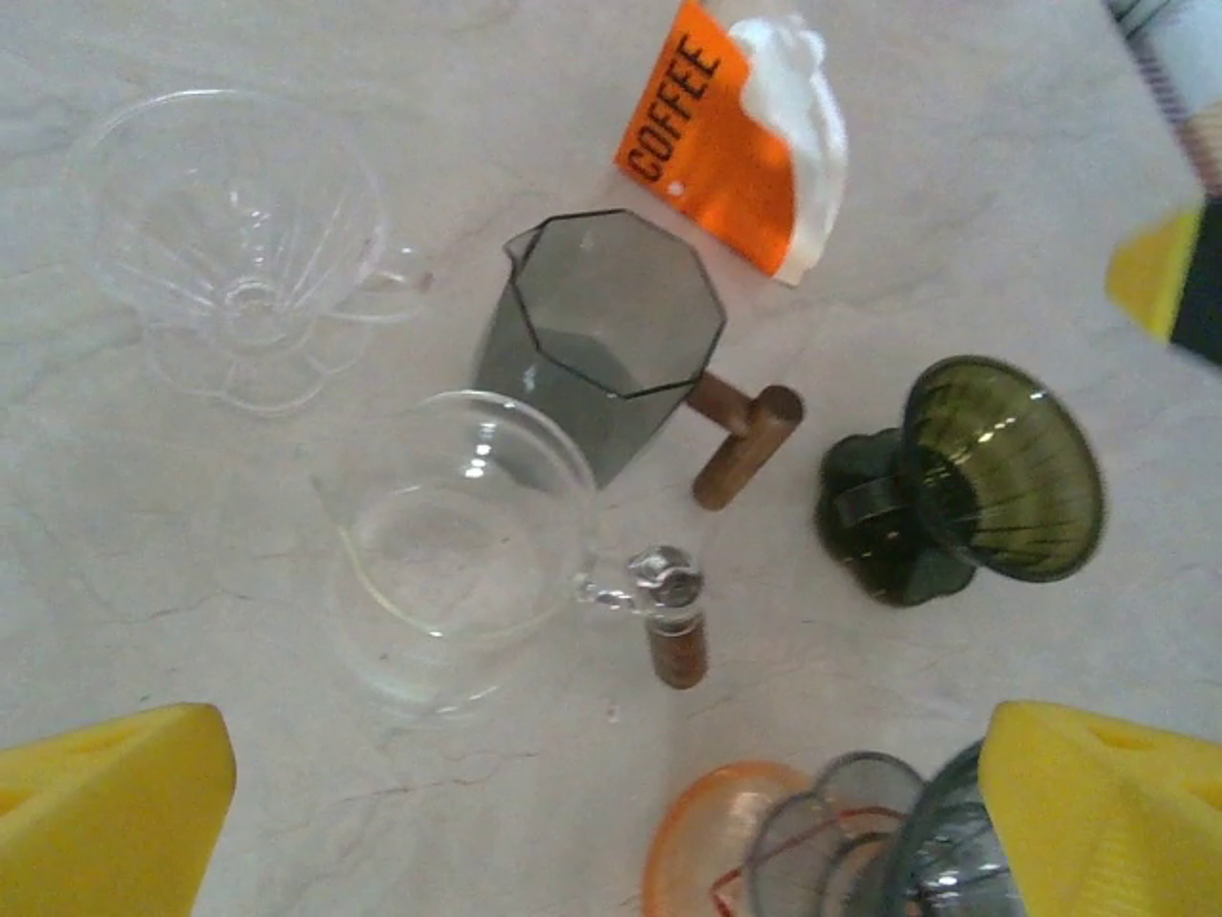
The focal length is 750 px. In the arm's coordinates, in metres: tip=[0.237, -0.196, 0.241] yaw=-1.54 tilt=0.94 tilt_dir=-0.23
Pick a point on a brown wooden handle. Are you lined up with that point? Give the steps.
Brown wooden handle: pixel (757, 425)
Where the gripper would land, going straight down: (414, 791)
Error right in the image ≈ 0.108 m
Error up in the image ≈ 0.128 m
Image right, in the arm's axes = (cos(yaw), sin(yaw)) = (cos(-1.54), sin(-1.54)) = (0.031, -1.000)
Image up, in the arm's axes = (-sin(yaw), cos(yaw)) = (1.000, 0.031)
Move = error right × image right + error up × image up = 0.108 × (0.031, -1.000) + 0.128 × (1.000, 0.031) = (0.131, -0.104) m
Target = tip + move = (0.237, -0.196) + (0.131, -0.104) = (0.368, -0.300) m
Distance to move = √(0.131² + (-0.104)²) = 0.167 m
Lined up (within 0.02 m)? 0.167 ≥ 0.02, so no
